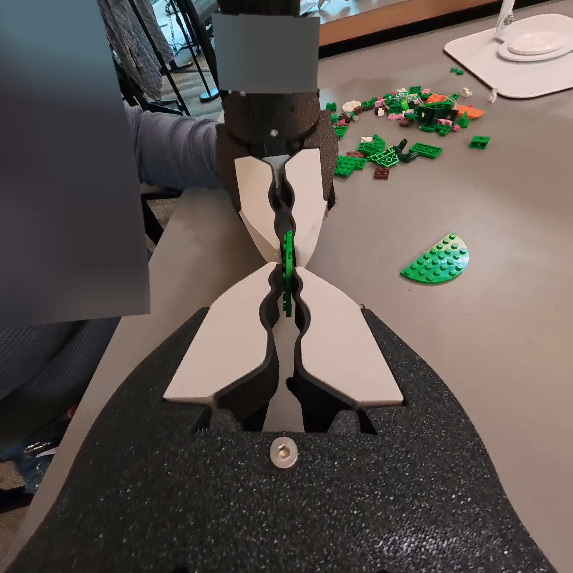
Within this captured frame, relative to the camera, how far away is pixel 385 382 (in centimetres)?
6.8

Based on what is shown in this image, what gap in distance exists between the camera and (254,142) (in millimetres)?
179

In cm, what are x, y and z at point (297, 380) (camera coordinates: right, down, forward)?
(0.3, 2.8, 7.2)

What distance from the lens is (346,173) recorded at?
0.29 meters

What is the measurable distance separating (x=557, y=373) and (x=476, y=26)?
608 mm

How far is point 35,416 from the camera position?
0.27 metres

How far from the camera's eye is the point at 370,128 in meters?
0.34

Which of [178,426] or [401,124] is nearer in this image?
[178,426]

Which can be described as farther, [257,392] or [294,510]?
[257,392]

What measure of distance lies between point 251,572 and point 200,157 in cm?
36.3

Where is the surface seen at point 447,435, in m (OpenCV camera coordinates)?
(0.038, 0.035, 0.056)

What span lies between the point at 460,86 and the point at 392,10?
10.06 inches

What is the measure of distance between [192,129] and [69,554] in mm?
374

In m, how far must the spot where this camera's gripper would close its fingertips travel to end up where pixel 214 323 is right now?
0.07

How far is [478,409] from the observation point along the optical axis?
0.499ft

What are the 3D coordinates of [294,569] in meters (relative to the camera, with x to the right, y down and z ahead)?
(0.001, 0.043, 0.036)

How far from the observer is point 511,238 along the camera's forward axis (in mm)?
206

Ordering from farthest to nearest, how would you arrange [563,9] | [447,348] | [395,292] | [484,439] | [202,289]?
1. [563,9]
2. [202,289]
3. [395,292]
4. [447,348]
5. [484,439]

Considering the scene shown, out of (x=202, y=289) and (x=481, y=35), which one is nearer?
(x=202, y=289)

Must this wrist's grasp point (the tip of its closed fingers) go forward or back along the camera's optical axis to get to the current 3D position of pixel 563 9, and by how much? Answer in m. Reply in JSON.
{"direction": "forward", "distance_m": 0.243}

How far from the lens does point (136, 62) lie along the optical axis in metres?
1.78

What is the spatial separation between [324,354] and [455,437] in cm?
3.6

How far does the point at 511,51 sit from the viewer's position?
343 mm

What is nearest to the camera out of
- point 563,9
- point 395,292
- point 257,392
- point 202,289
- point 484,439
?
point 257,392

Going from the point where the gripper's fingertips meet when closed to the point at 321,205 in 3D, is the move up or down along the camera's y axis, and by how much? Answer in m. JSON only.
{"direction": "up", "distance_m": 0.047}

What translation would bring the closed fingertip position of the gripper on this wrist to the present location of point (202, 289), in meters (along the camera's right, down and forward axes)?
(-0.089, 0.013, 0.111)

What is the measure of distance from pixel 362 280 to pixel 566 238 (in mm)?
165
